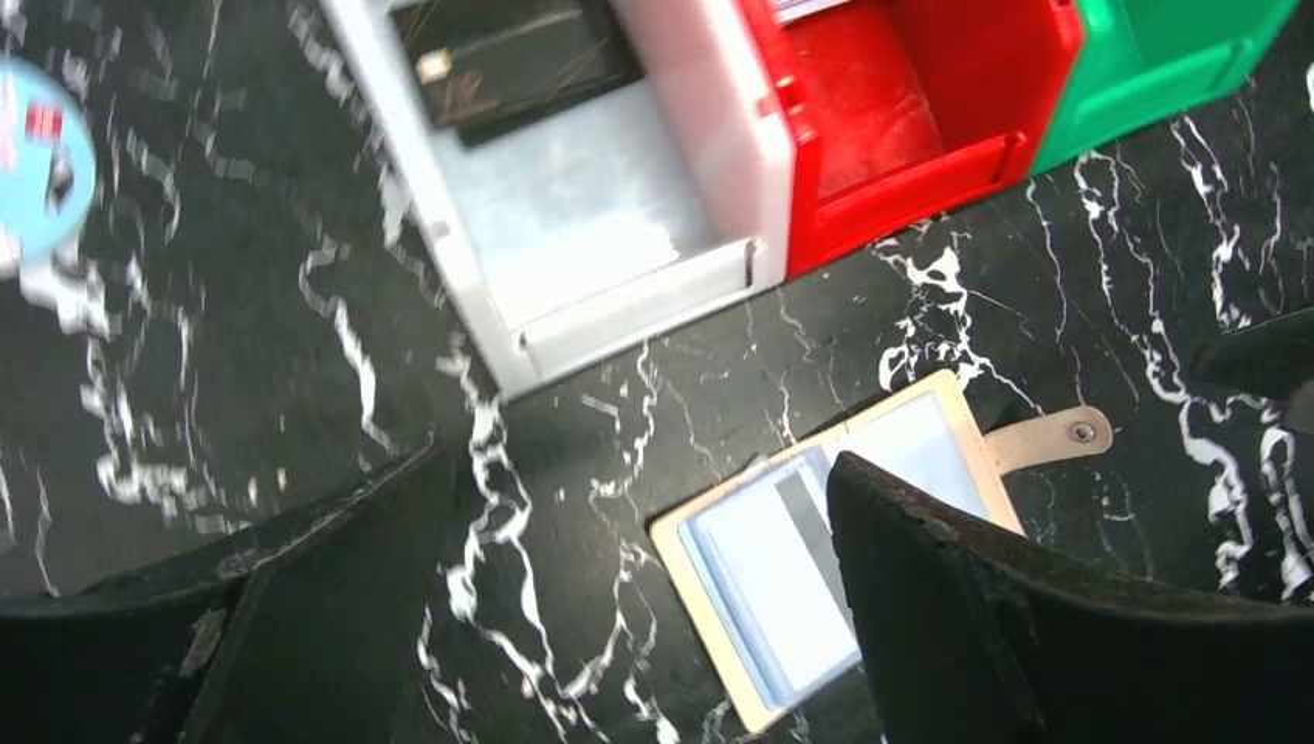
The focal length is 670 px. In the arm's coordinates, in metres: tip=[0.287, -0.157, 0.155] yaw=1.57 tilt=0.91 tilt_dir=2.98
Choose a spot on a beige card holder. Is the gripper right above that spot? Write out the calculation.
Beige card holder: pixel (1065, 434)
Where the gripper would land: (575, 424)
Error right in the image ~ 0.220 m
Error up in the image ~ -0.006 m
Image right, in the arm's axes = (cos(yaw), sin(yaw)) = (cos(1.57), sin(1.57)) = (0.001, 1.000)
Image up, in the arm's axes = (-sin(yaw), cos(yaw)) = (-1.000, 0.001)
Move = error right * image right + error up * image up = 0.220 * (0.001, 1.000) + (-0.006) * (-1.000, 0.001) = (0.006, 0.220) m
Goal = tip + move = (0.287, -0.157) + (0.006, 0.220) = (0.293, 0.063) m
Distance to move = sqrt(0.006**2 + 0.220**2) = 0.220 m
Lined up (within 0.02 m)? 0.220 >= 0.02, so no
